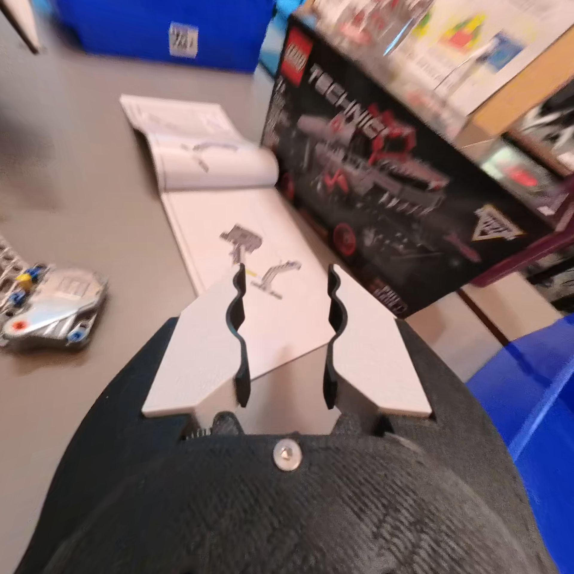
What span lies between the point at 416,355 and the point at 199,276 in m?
0.18

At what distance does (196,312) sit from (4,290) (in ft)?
0.45

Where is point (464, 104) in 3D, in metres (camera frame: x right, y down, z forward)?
(0.176, -0.180, 0.238)

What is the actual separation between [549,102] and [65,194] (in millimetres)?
1846

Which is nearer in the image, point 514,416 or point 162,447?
point 162,447

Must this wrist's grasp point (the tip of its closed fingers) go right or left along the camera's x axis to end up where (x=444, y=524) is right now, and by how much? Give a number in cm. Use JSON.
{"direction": "right", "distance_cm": 2.7}

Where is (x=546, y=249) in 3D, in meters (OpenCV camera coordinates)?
(0.293, -0.043, 0.271)

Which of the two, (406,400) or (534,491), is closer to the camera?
(406,400)

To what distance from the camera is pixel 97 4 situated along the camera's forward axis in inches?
11.53

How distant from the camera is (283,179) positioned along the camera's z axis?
0.29 m

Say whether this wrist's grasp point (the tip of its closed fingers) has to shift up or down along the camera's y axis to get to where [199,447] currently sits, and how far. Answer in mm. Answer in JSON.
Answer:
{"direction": "down", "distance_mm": 48}

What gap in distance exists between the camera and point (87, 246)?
0.623 ft

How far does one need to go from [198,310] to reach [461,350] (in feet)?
0.94

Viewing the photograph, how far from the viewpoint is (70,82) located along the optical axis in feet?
0.92

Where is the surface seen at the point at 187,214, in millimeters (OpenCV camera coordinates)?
(-96, -71, 234)

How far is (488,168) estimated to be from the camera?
0.508 ft

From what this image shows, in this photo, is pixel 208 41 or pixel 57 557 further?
pixel 208 41

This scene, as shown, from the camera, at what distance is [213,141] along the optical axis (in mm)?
253

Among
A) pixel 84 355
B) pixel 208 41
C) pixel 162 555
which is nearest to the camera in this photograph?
pixel 162 555

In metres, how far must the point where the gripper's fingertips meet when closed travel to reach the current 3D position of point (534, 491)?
0.28

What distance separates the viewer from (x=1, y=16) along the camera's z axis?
0.988 feet

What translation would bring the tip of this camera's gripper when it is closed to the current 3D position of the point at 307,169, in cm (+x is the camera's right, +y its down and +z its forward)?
(2.2, -11.0, 10.3)

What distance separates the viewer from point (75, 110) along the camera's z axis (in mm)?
260

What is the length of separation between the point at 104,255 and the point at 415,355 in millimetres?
223

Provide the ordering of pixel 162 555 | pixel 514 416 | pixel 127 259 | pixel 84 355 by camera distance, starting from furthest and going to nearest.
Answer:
pixel 127 259
pixel 84 355
pixel 514 416
pixel 162 555

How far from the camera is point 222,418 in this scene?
2.32 inches

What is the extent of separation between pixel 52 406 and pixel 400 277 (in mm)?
266
